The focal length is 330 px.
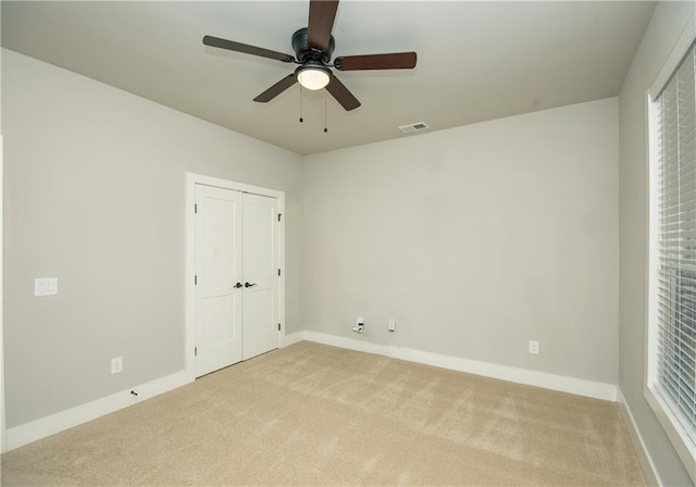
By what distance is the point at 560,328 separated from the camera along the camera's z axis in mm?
3342

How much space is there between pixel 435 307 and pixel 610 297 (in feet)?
5.57

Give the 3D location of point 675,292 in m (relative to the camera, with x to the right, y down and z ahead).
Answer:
(1.79, 0.27, 1.82)

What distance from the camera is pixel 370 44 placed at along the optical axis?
7.59 ft

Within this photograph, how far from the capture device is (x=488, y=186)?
3734 mm

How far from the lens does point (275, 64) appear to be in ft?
8.39

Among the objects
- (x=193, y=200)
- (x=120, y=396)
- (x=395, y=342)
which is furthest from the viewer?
(x=395, y=342)

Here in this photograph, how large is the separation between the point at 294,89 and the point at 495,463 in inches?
130

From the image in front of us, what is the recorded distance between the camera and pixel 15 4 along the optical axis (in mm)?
1966

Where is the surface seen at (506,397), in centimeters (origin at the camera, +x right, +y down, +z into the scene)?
(151, 147, 319)

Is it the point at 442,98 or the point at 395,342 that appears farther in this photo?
the point at 395,342

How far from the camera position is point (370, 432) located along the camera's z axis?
2605mm

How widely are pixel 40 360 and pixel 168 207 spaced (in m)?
1.62

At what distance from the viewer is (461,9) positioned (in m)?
1.97

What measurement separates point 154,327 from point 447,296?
3.17 m

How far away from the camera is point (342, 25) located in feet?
6.93

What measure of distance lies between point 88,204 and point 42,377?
4.56 feet

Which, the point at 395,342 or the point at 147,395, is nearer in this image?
the point at 147,395

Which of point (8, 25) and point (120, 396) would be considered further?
point (120, 396)

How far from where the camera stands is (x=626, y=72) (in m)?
2.66

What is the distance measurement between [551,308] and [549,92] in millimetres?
2074

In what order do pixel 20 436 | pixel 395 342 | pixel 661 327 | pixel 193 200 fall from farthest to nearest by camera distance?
pixel 395 342
pixel 193 200
pixel 20 436
pixel 661 327

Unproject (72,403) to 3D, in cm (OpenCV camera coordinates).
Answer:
(-223, 130, 270)
